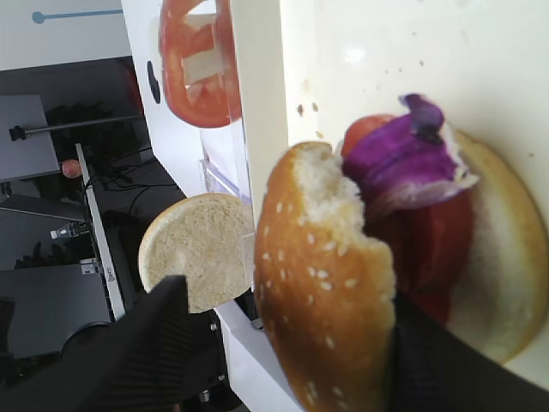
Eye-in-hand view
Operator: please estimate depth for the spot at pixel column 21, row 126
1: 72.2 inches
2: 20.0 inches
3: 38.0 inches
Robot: 1
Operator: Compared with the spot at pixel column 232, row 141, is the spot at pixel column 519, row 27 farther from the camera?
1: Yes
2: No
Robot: 2
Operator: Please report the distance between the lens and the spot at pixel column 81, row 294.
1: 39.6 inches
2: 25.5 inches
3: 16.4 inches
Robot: 1
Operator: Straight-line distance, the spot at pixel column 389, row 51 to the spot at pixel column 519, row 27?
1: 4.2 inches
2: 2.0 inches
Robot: 2
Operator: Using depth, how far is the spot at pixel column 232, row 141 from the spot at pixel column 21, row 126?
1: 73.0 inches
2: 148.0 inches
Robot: 1
